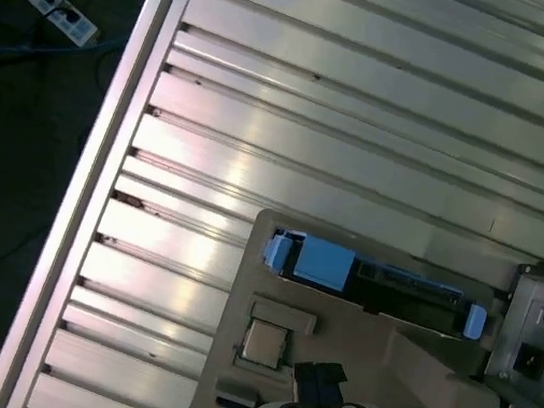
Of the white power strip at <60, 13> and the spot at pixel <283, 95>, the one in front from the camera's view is the spot at pixel <283, 95>.
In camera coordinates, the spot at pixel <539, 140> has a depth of 37.5 cm.
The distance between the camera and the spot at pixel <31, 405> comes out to 36.2 cm.
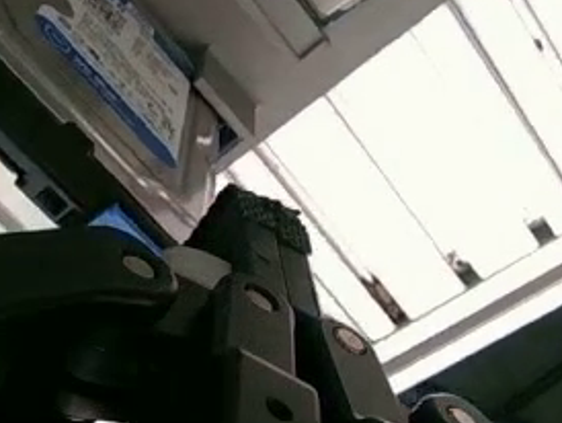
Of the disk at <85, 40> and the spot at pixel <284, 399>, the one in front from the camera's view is the spot at pixel <284, 399>.
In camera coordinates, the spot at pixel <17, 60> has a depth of 19.8 cm.
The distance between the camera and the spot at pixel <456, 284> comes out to 41.3 cm.
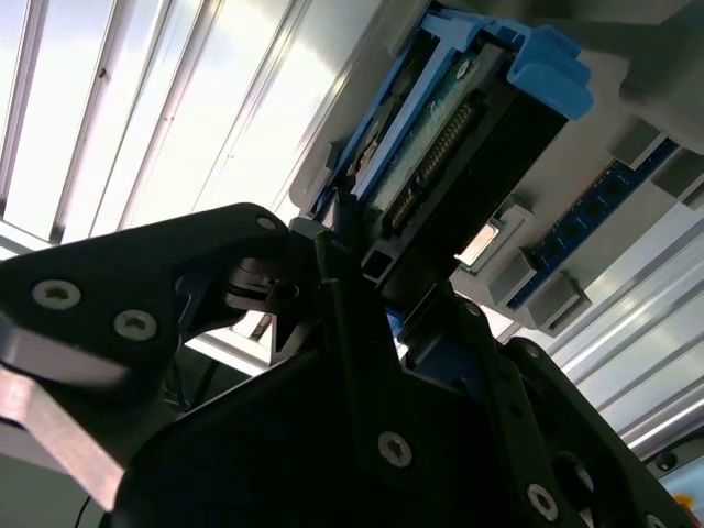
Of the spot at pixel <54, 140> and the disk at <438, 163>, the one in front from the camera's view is the disk at <438, 163>.
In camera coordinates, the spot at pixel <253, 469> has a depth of 6.1 cm.
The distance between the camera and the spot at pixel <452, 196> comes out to 10.6 cm.
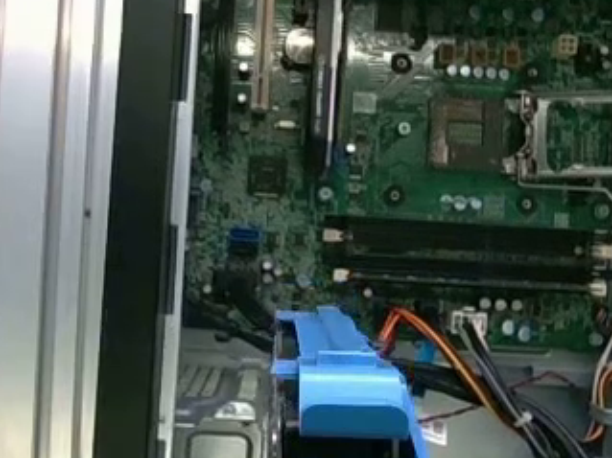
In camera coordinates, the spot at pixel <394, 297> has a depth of 41.5 cm.
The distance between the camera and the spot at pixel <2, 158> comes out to 43.5 cm.
